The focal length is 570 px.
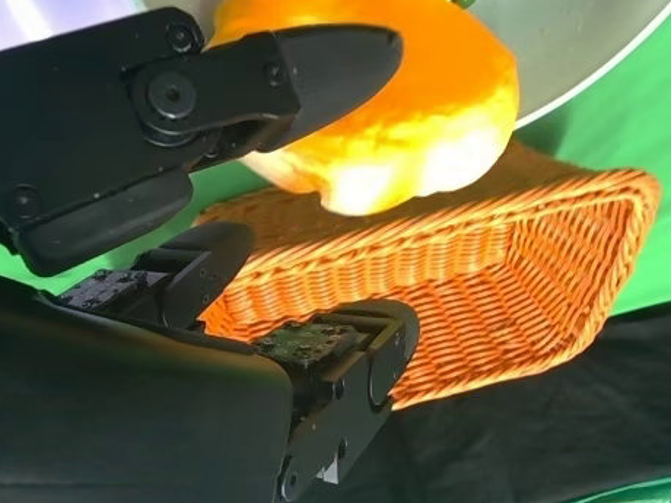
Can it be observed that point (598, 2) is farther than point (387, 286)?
No

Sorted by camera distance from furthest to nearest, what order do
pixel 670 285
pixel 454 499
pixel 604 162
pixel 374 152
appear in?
pixel 454 499 → pixel 670 285 → pixel 604 162 → pixel 374 152

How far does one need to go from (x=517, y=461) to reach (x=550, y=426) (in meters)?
0.073

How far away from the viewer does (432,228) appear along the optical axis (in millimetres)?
283

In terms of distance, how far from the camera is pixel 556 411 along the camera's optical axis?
82.2cm

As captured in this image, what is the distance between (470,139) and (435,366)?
0.913 feet

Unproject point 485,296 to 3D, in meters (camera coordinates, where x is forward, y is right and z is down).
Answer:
(0.445, 0.114, 0.035)

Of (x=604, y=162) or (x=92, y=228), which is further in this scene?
(x=604, y=162)

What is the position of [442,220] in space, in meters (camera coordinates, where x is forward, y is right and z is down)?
(0.282, 0.052, -0.015)

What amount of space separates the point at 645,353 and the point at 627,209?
2.093 feet

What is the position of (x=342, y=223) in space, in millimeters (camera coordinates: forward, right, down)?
(296, 3, -14)

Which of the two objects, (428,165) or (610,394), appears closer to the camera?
(428,165)

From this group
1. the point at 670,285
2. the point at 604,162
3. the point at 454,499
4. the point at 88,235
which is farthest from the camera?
the point at 454,499

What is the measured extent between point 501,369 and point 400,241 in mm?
182

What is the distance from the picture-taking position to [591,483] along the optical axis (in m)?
0.765

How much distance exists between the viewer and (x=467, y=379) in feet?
1.374

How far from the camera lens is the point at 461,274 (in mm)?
450

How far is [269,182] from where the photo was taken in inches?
13.67

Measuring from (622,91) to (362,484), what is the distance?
607 millimetres

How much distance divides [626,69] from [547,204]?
120 millimetres

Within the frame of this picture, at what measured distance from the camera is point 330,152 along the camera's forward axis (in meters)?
0.167

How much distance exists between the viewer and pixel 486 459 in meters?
0.784

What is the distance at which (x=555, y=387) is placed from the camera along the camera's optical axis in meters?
0.844
